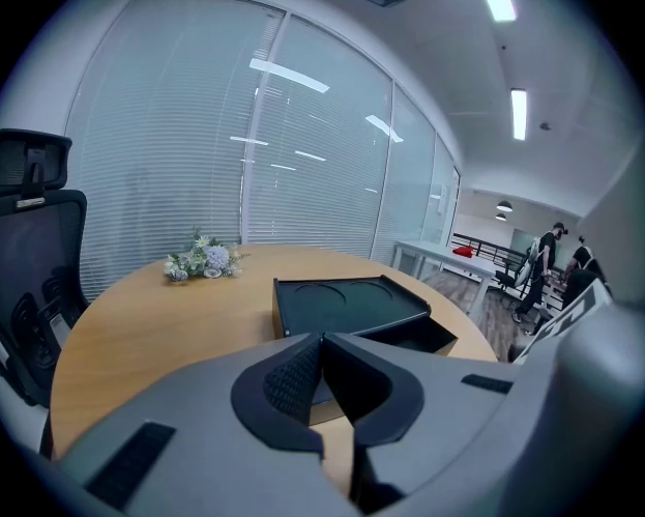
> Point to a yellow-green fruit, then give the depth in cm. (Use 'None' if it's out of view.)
None
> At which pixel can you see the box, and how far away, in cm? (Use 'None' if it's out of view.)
x=338, y=299, 23 cm
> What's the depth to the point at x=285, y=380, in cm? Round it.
I'd say 6 cm.
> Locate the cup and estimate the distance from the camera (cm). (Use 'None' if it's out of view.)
None
